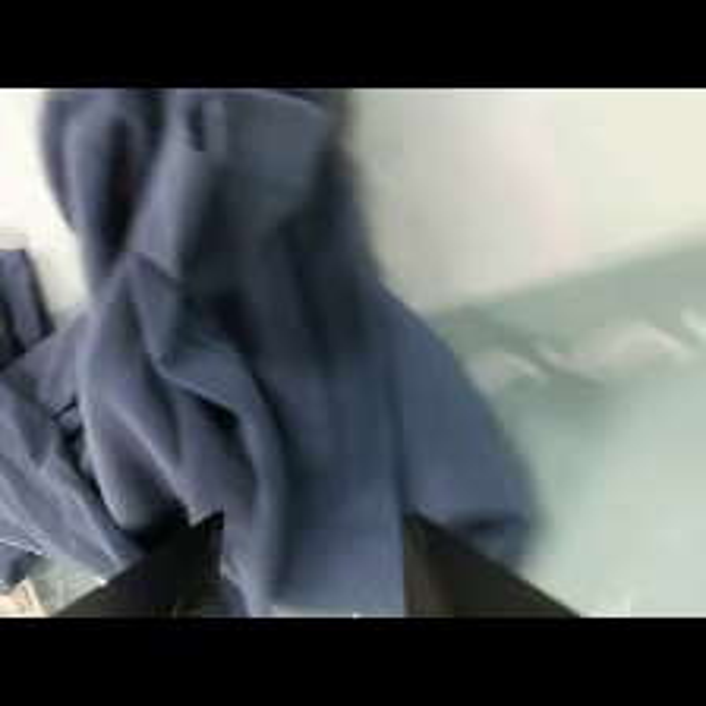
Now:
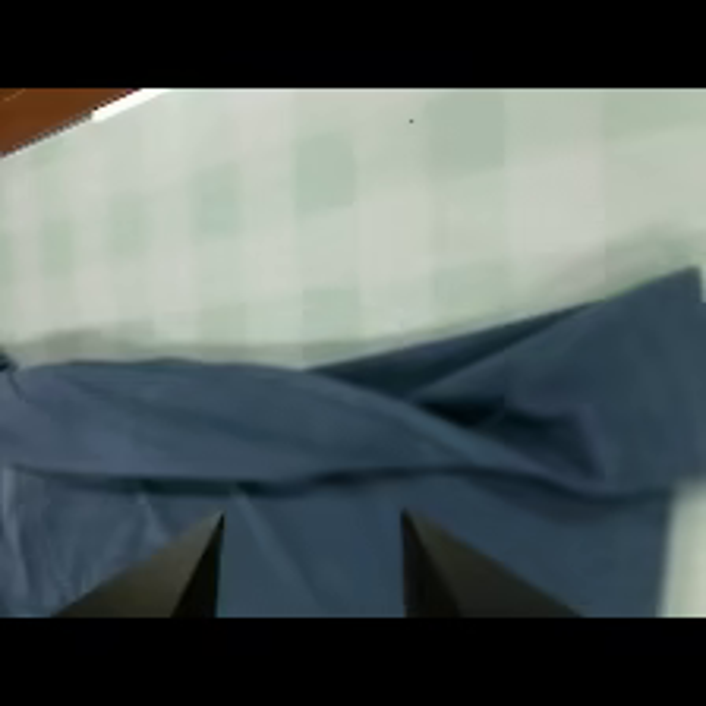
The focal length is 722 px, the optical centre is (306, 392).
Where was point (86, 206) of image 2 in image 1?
out of view
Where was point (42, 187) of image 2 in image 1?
out of view
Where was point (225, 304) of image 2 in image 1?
out of view
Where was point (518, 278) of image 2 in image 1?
out of view
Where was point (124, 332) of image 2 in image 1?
out of view
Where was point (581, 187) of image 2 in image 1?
out of view
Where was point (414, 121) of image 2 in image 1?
out of view
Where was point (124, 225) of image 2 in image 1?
out of view
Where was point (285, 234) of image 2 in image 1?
out of view
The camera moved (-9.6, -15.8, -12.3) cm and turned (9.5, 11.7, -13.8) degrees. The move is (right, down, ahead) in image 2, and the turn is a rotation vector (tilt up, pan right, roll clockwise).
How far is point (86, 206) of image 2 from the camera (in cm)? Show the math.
In image 1: out of view, so can't triangulate
Depth by eye ≈ 49.2 cm
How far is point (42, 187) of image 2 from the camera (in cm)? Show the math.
In image 1: out of view, so can't triangulate
Depth by eye ≈ 51.8 cm
